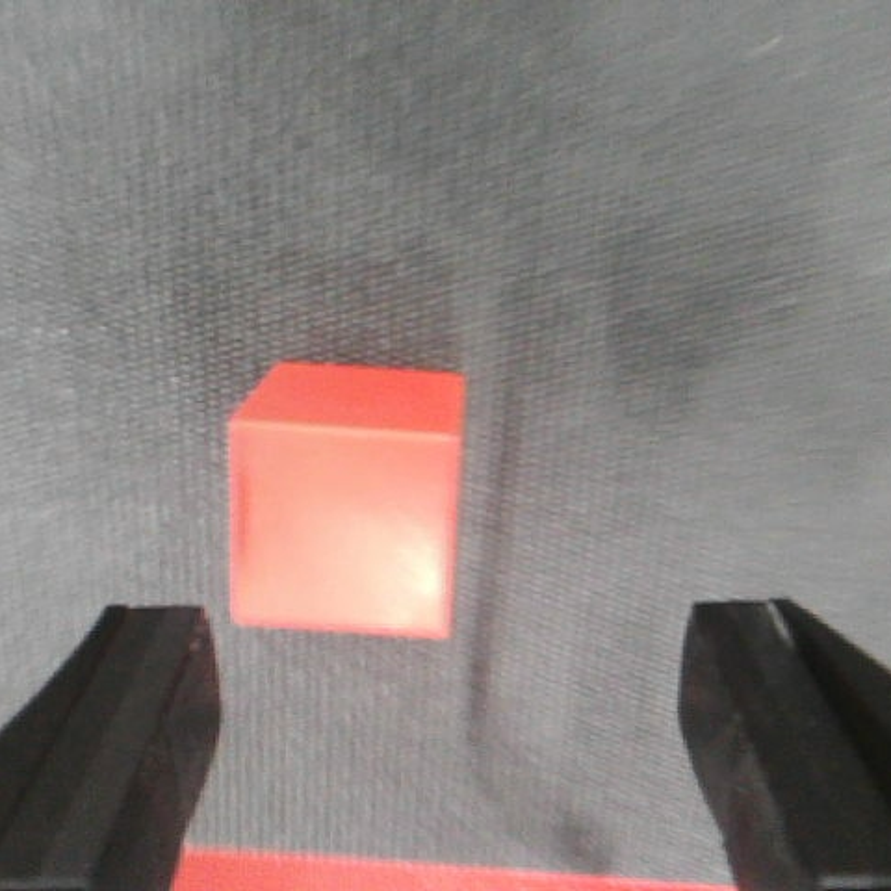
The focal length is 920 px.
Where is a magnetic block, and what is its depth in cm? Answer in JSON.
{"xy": [344, 453], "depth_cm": 12.8}
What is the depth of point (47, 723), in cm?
9.1
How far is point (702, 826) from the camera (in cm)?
18.3
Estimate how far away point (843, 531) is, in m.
0.162
